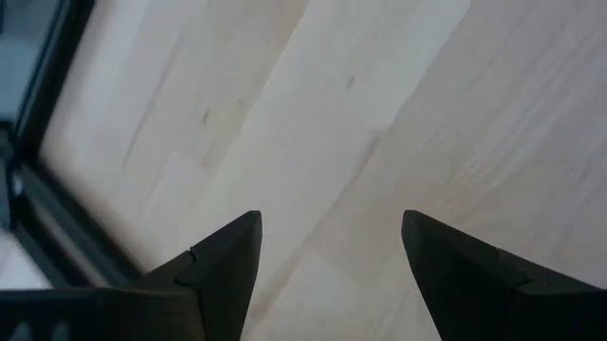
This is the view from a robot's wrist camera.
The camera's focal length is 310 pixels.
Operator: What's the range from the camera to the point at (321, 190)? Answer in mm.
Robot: The camera is 207 mm from the point at (321, 190).
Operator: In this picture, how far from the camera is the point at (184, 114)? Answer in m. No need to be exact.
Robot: The depth is 0.25 m.
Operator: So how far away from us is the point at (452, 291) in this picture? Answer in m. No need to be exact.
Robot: Maybe 0.08 m.
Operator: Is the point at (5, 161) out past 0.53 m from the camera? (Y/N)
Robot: N
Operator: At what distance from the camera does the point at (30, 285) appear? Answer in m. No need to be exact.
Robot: Estimated at 0.33 m.
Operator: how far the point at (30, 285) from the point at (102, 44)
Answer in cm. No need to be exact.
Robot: About 27 cm, straight-line.
